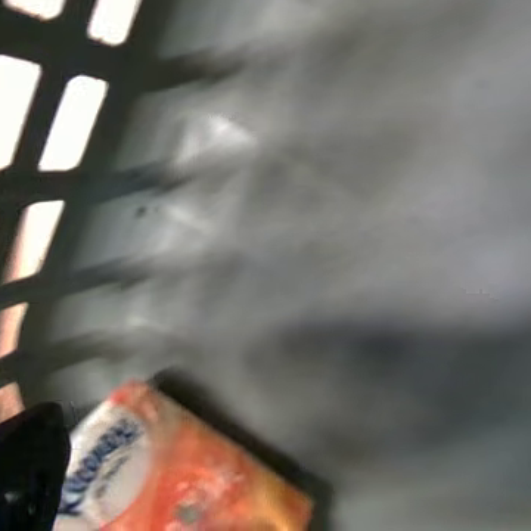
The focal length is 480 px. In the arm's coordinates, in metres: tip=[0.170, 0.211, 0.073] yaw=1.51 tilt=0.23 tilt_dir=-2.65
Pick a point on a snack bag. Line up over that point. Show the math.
Snack bag: pixel (160, 474)
Going straight down, the gripper lands at: (324, 327)
Gap right in the image ≈ -0.046 m
Gap up in the image ≈ -0.038 m
Image right, in the arm's axes = (cos(yaw), sin(yaw)) = (cos(1.51), sin(1.51)) = (0.061, 0.998)
Image up, in the arm's axes = (-sin(yaw), cos(yaw)) = (-0.998, 0.061)
Move = gap right × image right + gap up × image up = -0.046 × (0.061, 0.998) + (-0.038) × (-0.998, 0.061) = (0.035, -0.048) m
Goal = tip + move = (0.170, 0.211) + (0.035, -0.048) = (0.205, 0.163) m
Length of the move = √(0.035² + (-0.048)²) = 0.059 m
Already lined up (within 0.02 m)? 0.059 ≥ 0.02, so no
